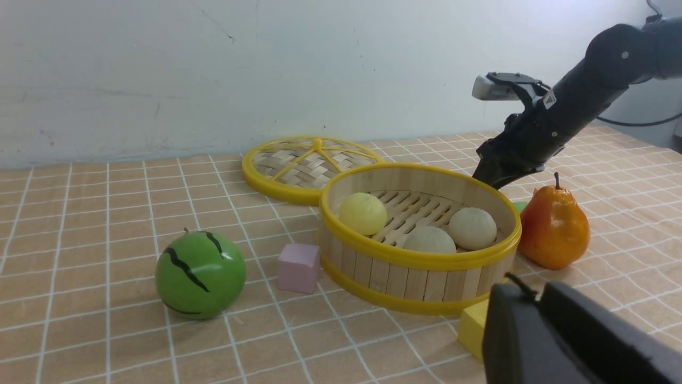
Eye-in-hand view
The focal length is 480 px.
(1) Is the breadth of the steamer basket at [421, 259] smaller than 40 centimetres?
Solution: yes
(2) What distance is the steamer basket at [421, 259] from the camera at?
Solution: 440 millimetres
